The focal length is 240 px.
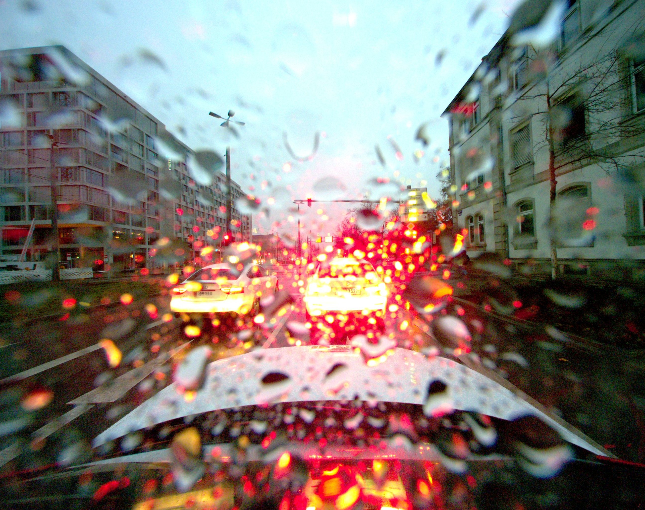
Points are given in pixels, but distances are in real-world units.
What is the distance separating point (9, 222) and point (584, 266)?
230 ft

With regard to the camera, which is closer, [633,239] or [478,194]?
[633,239]

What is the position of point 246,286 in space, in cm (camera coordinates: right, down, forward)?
(-184, 74, 550)

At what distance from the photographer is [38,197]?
132 ft

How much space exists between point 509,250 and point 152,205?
6671 centimetres

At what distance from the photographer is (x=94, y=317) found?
6.21m

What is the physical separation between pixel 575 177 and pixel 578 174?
18 cm

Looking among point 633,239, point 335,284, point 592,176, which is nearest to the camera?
point 335,284

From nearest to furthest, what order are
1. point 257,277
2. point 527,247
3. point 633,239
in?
1. point 257,277
2. point 633,239
3. point 527,247

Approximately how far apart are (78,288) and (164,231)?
169ft

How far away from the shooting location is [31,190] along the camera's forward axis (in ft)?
132

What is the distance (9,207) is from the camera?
4062 centimetres

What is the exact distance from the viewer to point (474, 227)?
51.8 ft

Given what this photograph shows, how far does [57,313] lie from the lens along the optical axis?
6421mm

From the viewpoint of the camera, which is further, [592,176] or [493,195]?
[493,195]

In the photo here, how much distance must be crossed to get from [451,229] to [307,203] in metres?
9.74

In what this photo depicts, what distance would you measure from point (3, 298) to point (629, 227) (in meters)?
25.0

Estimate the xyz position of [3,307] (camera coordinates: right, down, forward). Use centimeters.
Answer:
(-1112, 183, 831)

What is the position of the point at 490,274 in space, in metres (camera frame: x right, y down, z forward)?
(9.64, 1.20, 14.25)

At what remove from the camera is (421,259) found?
36914 millimetres

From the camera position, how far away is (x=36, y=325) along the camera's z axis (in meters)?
5.80

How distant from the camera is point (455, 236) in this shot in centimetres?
1556

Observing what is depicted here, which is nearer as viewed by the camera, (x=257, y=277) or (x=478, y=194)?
(x=257, y=277)
